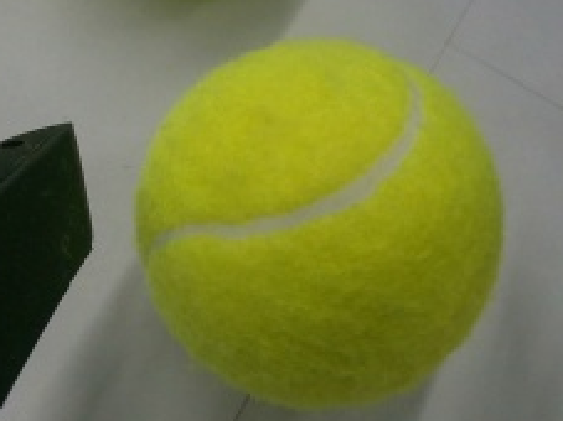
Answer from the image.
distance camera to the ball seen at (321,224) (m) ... 0.072
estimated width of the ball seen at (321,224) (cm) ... 5.9
